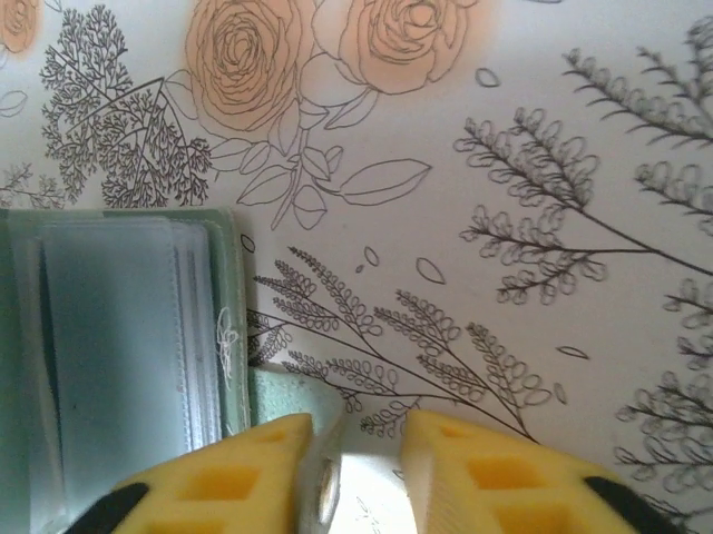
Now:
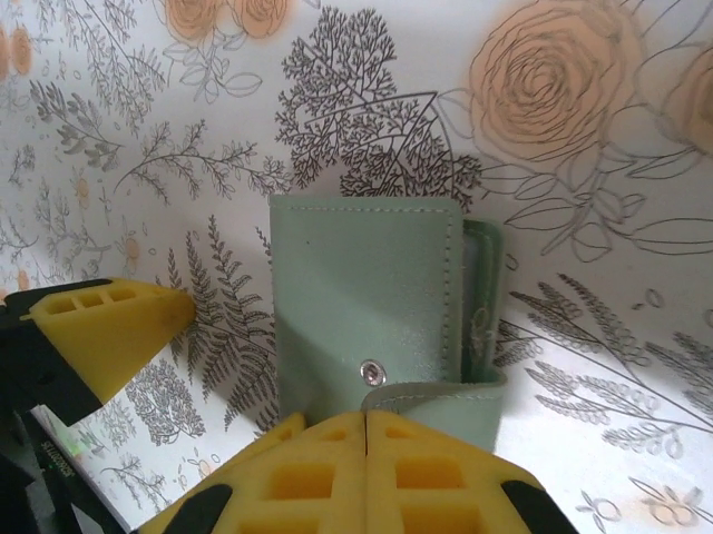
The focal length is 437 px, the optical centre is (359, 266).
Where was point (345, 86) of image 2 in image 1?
[93, 87]
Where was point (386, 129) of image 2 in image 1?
[130, 125]
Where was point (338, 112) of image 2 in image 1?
[90, 116]
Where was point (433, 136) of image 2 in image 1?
[167, 123]
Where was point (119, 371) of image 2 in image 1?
out of view
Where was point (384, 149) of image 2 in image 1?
[132, 146]
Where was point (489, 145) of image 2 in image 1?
[212, 122]
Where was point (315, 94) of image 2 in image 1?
[70, 100]
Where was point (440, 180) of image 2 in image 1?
[179, 169]
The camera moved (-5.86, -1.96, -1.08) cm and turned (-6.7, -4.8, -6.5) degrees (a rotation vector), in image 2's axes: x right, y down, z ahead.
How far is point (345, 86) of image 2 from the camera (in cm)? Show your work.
Match in image 1: (93, 87)
Lens distortion: small
Without the rotation = (93, 87) rotated by (6.7, 4.8, 6.5) degrees = (152, 6)
Parallax in x = 152 − 345 = -193 px
Pixels from centre = 152 − 359 = -207 px
Depth = (focal length × move right − pixels from centre × move ahead) ÷ parallax = (437 × (-5.86) − (-207) × (-1.08)) ÷ (-193) = (-2560.82 − 223.56) ÷ (-193) = -2784.38 ÷ (-193) = 14.4 cm
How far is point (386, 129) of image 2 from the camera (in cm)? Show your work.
Match in image 1: (130, 125)
Lens distortion: small
Without the rotation = (130, 125) rotated by (6.7, 4.8, 6.5) degrees = (185, 49)
Parallax in x = 185 − 386 = -201 px
Pixels from centre = 185 − 359 = -174 px
Depth = (focal length × move right − pixels from centre × move ahead) ÷ parallax = (437 × (-5.86) − (-174) × (-1.08)) ÷ (-201) = (-2560.82 − 187.92) ÷ (-201) = -2748.74 ÷ (-201) = 13.7 cm
